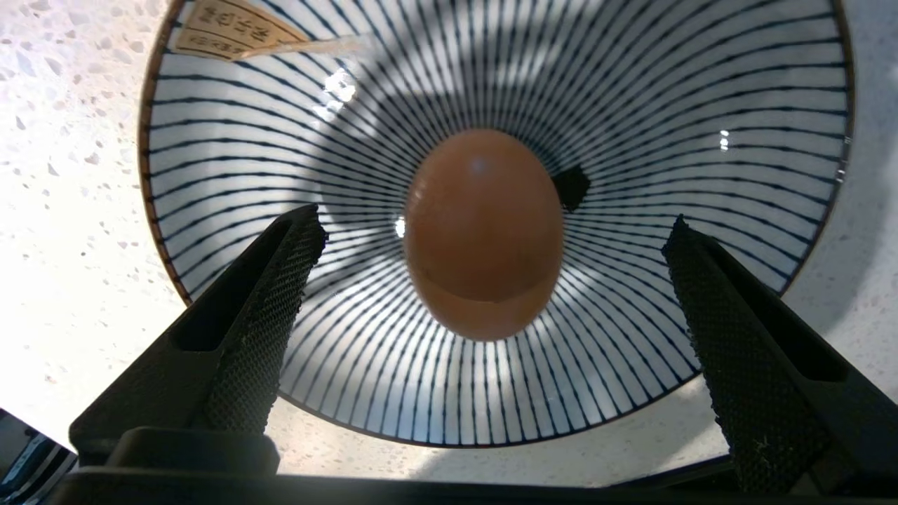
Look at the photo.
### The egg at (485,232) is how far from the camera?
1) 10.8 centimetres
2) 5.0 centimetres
1)

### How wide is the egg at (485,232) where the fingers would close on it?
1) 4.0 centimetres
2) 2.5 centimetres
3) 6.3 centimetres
1)

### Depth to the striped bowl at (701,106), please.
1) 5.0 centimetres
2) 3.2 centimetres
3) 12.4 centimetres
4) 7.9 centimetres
3)

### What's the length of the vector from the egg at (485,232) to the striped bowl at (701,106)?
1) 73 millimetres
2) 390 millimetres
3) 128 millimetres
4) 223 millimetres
1)

